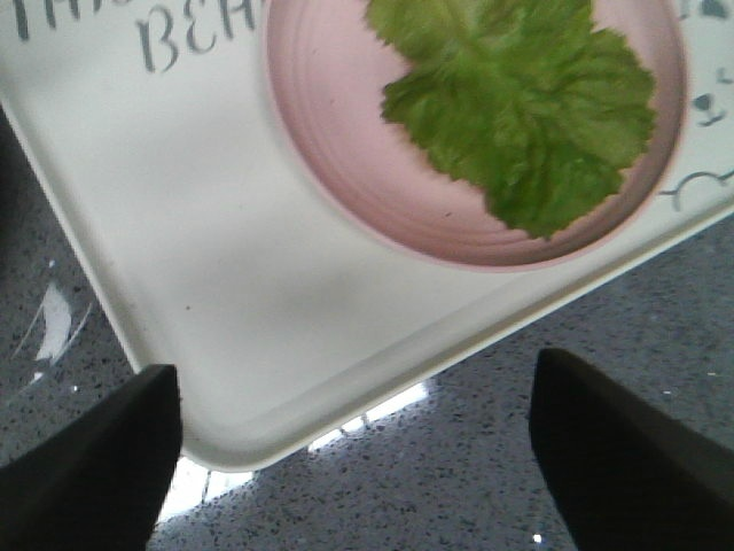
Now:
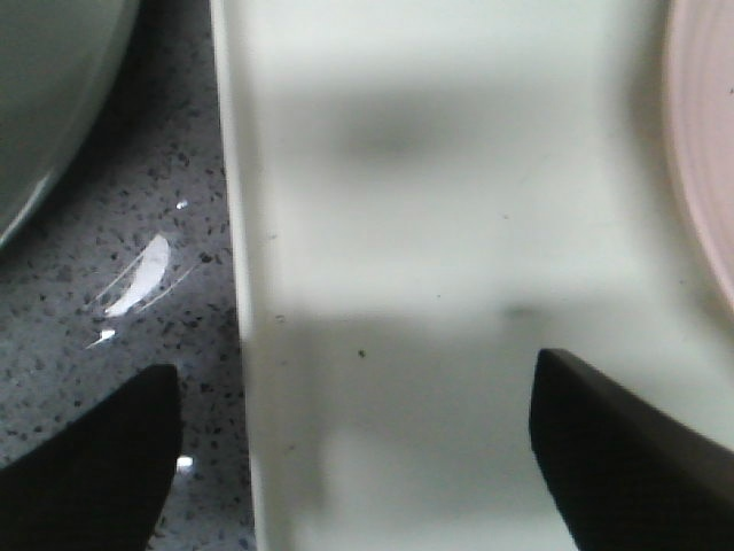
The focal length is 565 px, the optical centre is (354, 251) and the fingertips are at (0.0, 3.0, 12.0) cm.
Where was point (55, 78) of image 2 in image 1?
out of view
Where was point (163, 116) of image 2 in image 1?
[20, 219]
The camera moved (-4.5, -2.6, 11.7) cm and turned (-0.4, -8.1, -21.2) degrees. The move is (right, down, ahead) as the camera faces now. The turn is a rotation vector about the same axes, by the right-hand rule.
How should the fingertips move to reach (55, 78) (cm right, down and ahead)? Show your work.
Match in image 1: out of view, so can't triangulate
Depth ≈ 13.5 cm
Right of the camera = (x − centre x) × depth / focal length = (55 − 354) × 13.5 / 565 = -7.1 cm
Down from the camera = (y − centre y) × depth / focal length = (78 − 251) × 13.5 / 565 = -4.1 cm
Offset = (right, down, depth) − fingertips = (-7.1, -4.1, 13.5) − (0.0, 3.0, 12.0) = (-7.1, -7.1, 1.5) cm
If I closed now, would that point be between the fingertips? no
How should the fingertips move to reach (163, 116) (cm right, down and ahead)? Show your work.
Match in image 1: (20, 219)
Lens distortion: small, but the shift is too small to rely on once the turn is undone
Depth ≈ 15.1 cm
Right of the camera = (x − centre x) × depth / focal length = (163 − 354) × 15.1 / 565 = -5.1 cm
Down from the camera = (y − centre y) × depth / focal length = (116 − 251) × 15.1 / 565 = -3.6 cm
Offset = (right, down, depth) − fingertips = (-5.1, -3.6, 15.1) − (0.0, 3.0, 12.0) = (-5.1, -6.6, 3.1) cm
If I closed now, would that point be between the fingertips? no
